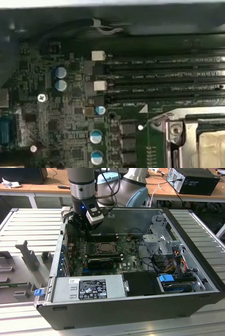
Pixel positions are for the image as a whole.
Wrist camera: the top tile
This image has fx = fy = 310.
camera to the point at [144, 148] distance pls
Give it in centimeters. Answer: 23.0 centimeters
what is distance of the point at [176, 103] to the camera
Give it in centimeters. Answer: 22.9 centimeters
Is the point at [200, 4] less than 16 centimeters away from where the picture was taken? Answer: Yes
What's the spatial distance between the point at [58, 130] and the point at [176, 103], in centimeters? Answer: 8.7 centimeters
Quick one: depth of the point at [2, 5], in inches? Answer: 3.0 inches
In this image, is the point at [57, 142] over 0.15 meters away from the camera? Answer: Yes
